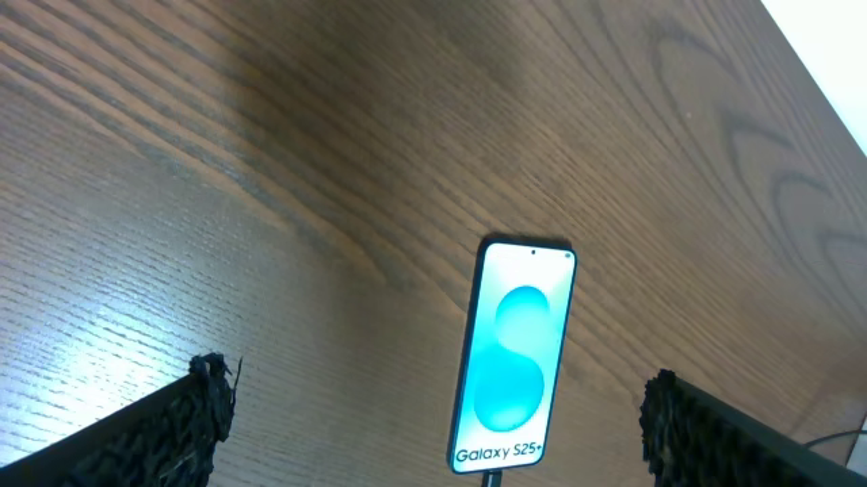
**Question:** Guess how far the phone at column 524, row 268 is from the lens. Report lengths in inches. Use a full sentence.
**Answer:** The distance between the lens and the phone is 11.4in.

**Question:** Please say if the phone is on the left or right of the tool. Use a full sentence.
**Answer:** Measured against the claw, the phone lies right.

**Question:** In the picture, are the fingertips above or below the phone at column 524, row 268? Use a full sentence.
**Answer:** In the picture, the fingertips are below the phone at column 524, row 268.

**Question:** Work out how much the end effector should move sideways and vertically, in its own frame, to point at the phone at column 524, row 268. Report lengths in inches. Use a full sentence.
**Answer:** To line the gripper up with the phone at column 524, row 268 in its own frame, it should move 2.3in right and 2.7in down.

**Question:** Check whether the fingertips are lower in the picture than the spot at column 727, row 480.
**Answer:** No.

